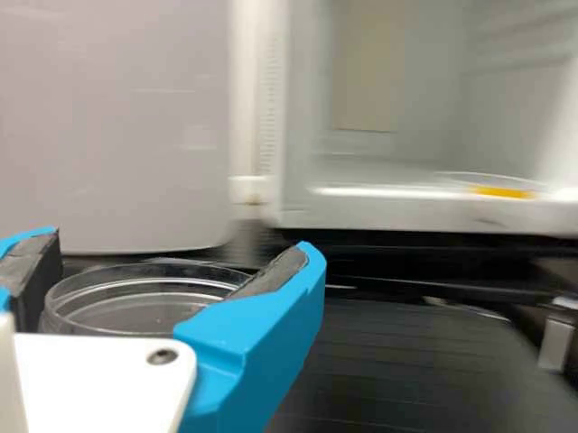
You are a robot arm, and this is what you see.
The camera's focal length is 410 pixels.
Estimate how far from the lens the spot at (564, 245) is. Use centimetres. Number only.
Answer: 37.4
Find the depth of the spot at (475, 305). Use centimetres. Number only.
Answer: 35.2
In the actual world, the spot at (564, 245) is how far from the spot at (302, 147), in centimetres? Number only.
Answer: 25.9
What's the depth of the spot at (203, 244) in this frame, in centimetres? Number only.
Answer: 37.5
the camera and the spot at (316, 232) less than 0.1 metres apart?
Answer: no
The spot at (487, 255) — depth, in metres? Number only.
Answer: 0.364
